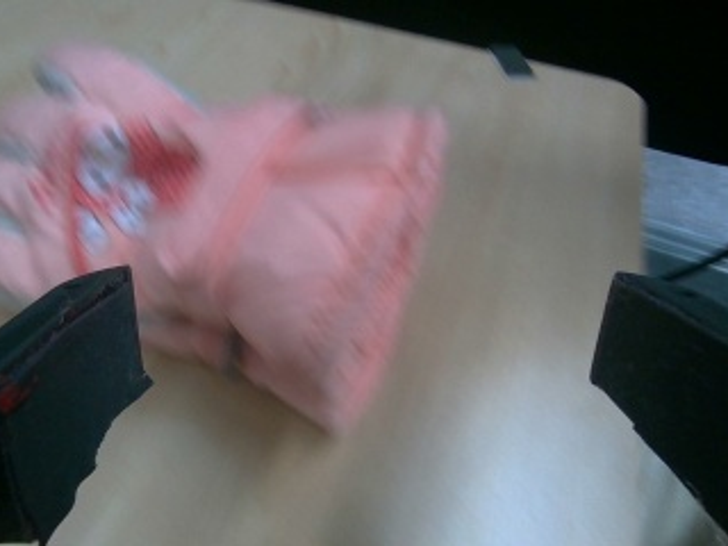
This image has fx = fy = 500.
Judging by depth only, is the surface at (x=672, y=340) nearer to the viewer than the surface at (x=267, y=176)? True or false?
True.

distance camera the glove at (x=226, y=251)
[centimeters] Roughly is fine. Just the number.
16

Depth reading at the surface at (x=35, y=80) in centimeters? Roughly is fine. Just the number.
31

Next, the distance between the surface at (x=321, y=262) and the surface at (x=672, y=340). [centimeters] Roughly is fine. Just the number.
9

How far away does the surface at (x=296, y=260) sit from the point where this was shot in centimeters? Roughly is fine. Just the number.
15

So how far away from us is the surface at (x=321, y=262) in this picture in centimeters? Roughly is fine. Just the number.
15

